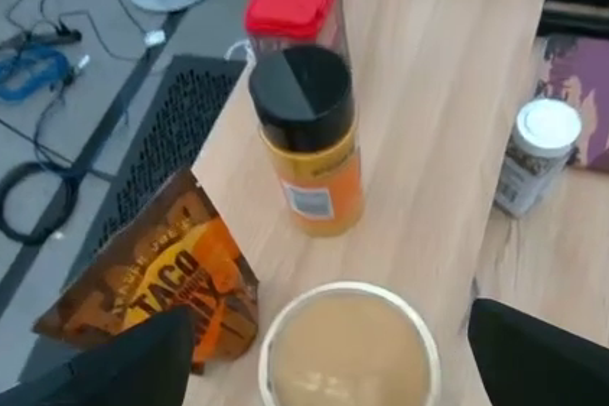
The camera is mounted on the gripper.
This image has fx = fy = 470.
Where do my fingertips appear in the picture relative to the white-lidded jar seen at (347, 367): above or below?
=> above
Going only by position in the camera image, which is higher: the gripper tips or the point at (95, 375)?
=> the gripper tips
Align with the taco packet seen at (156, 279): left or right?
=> left
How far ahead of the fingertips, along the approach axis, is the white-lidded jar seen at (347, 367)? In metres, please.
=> ~0.030 metres
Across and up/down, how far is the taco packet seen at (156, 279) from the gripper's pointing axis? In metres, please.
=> left by 0.071 metres, down by 0.029 metres
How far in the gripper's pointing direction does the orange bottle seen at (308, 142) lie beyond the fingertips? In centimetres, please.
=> ~11.0 centimetres
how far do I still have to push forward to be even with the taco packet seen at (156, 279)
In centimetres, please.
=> ~8.7 centimetres
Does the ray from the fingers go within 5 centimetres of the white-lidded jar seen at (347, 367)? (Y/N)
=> Y
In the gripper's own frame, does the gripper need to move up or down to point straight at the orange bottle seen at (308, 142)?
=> up
